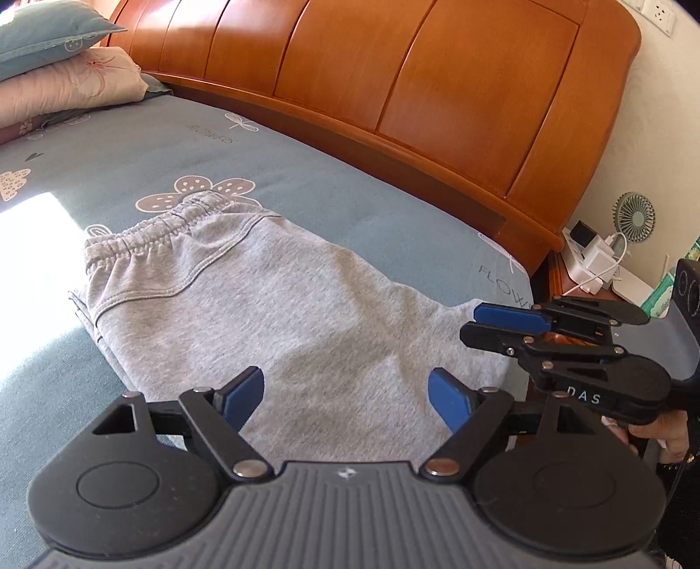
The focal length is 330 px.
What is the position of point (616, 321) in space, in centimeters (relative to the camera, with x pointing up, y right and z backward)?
(-1.8, 19.9, -17.9)

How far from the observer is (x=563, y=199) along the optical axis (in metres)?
0.439

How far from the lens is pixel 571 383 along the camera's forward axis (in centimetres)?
14.3

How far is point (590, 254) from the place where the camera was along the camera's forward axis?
0.466 metres

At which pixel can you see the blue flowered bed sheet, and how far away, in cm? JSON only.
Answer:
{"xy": [328, 184], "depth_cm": 48.7}

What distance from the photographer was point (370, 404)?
21.5cm

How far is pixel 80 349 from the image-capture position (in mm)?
189

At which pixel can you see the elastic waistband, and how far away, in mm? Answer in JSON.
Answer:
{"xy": [158, 231], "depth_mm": 244}

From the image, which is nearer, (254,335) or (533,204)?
(254,335)

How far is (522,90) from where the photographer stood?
399mm

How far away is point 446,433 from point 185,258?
0.798 ft

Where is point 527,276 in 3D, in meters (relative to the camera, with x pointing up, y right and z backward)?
(0.034, 0.301, -0.481)

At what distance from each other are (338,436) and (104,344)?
16.8cm

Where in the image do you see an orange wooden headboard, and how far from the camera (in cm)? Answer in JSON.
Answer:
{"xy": [393, 88], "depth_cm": 49.5}

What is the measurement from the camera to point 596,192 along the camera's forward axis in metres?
0.496

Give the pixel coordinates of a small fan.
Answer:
(634,216)

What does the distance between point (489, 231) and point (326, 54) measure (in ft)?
1.531

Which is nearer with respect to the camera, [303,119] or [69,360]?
[69,360]

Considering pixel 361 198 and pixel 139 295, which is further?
pixel 361 198

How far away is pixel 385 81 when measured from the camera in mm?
495

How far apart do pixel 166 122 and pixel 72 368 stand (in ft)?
1.967
